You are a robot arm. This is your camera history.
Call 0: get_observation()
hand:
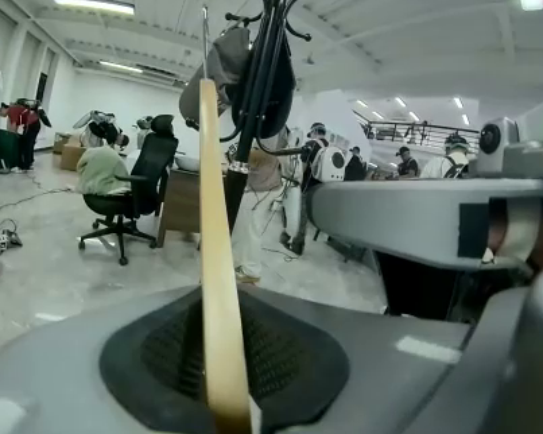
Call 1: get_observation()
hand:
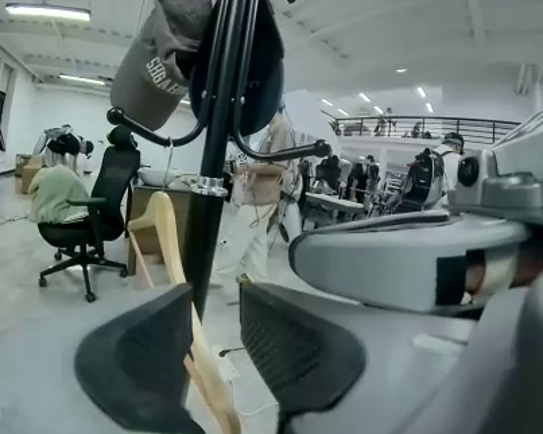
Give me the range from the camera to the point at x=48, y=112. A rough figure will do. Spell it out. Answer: Two hundred forty-six centimetres
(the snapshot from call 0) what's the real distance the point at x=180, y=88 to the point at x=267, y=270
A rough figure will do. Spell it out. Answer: Five hundred twelve centimetres
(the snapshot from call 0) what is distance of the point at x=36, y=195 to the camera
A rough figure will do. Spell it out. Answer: One hundred forty-one centimetres
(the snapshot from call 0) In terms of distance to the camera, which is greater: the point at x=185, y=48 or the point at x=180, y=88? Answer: The point at x=180, y=88
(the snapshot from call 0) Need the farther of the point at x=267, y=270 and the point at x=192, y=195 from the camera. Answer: The point at x=267, y=270
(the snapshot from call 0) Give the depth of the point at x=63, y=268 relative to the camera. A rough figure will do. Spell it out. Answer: Ninety-three centimetres
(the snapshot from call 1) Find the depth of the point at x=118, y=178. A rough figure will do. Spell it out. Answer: One hundred fourteen centimetres
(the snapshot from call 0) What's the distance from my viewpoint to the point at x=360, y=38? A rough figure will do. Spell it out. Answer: Two hundred twenty-one centimetres
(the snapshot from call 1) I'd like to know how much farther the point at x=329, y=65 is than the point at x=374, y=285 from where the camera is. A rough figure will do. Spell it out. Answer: Two hundred eighty-one centimetres
